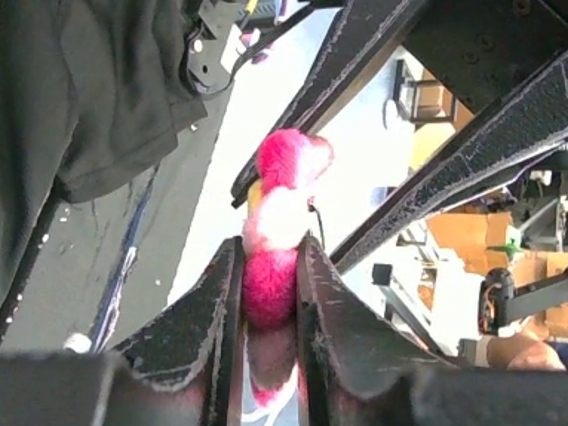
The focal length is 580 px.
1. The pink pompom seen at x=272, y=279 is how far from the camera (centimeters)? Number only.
10.7
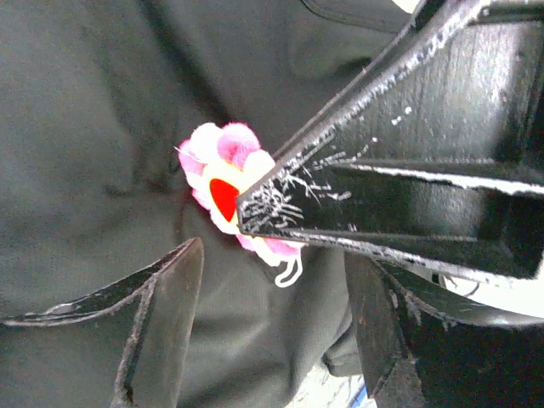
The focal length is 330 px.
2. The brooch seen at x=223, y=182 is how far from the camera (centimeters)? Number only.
13.5
